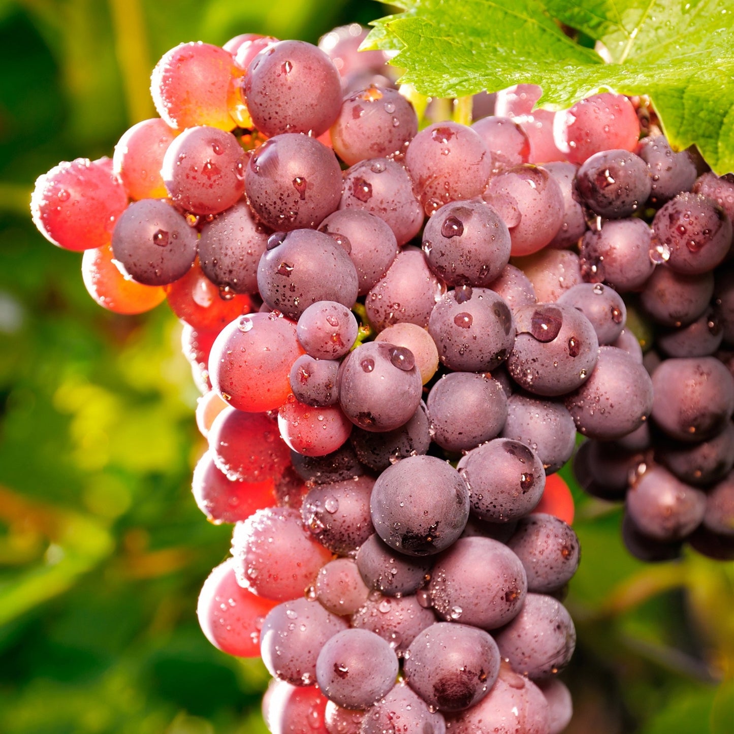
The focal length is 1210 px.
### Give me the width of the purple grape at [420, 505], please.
16 millimetres.

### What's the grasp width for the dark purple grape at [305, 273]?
16 millimetres.

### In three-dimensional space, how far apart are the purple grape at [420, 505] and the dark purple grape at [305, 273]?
40 millimetres.

